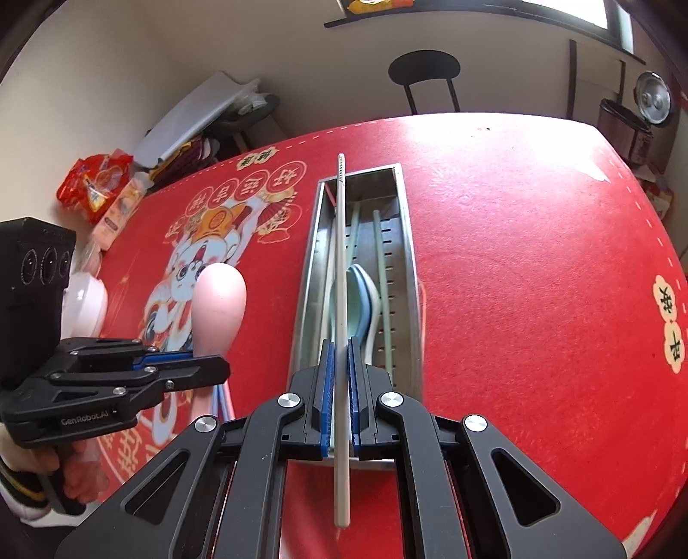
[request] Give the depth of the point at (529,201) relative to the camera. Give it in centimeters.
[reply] 23.4 cm
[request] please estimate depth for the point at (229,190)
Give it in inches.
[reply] 17.6 in
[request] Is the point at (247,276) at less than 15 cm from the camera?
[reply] no
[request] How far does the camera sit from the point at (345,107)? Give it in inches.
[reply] 38.9 in
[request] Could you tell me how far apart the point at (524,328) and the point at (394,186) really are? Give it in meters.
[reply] 0.204 m
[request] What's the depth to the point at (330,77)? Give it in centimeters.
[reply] 86.4 cm
